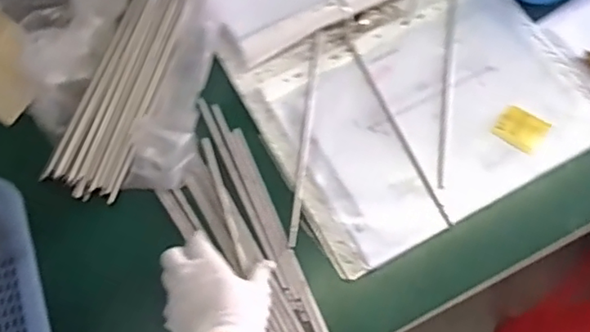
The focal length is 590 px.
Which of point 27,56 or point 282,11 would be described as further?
point 282,11

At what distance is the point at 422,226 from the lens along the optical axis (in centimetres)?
58.7

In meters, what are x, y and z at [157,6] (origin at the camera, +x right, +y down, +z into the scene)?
(-0.153, -0.177, 0.657)

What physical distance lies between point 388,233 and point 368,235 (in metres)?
0.019

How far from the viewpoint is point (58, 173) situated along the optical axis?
594mm

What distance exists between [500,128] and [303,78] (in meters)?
0.216

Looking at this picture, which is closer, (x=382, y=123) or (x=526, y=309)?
(x=382, y=123)

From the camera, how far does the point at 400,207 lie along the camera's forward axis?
596mm

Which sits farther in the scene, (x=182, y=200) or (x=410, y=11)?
(x=410, y=11)

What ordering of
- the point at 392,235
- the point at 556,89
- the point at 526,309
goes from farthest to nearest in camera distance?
the point at 526,309 > the point at 556,89 > the point at 392,235

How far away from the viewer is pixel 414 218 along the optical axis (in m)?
0.590

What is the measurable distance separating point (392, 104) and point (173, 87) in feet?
0.777

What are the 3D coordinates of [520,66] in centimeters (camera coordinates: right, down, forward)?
(24.9, -11.0, 65.4)

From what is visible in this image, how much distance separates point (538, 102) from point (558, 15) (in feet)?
0.407

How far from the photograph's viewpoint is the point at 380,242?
583 millimetres

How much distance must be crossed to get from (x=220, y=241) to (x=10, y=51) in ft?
1.021

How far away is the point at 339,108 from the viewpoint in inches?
25.15

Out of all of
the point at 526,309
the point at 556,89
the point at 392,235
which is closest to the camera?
the point at 392,235

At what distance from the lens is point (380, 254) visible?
0.578 m

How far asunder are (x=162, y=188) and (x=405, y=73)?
29.0 centimetres

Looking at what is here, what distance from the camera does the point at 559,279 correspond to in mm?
1150

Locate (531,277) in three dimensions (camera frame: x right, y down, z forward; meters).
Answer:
(0.470, 0.221, 1.175)

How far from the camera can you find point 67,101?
24.73 inches
